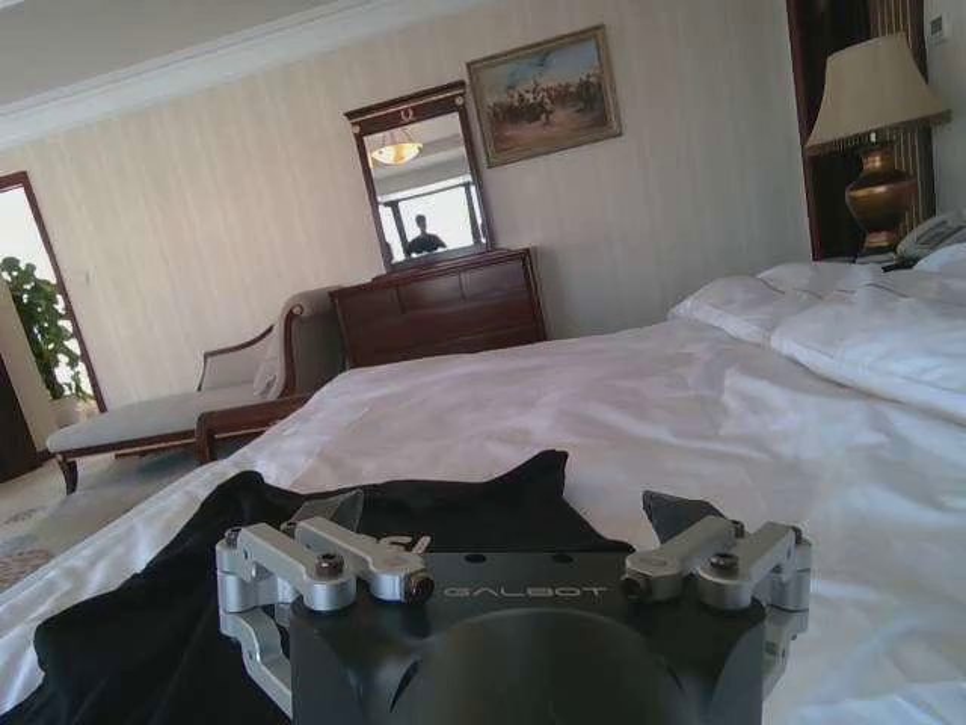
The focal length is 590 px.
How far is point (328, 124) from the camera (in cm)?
365.2
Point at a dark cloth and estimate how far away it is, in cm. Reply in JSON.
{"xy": [139, 653], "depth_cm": 52.1}
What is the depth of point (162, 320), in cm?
410.1
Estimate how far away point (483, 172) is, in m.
3.575
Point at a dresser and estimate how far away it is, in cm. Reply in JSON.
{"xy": [474, 302], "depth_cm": 326.4}
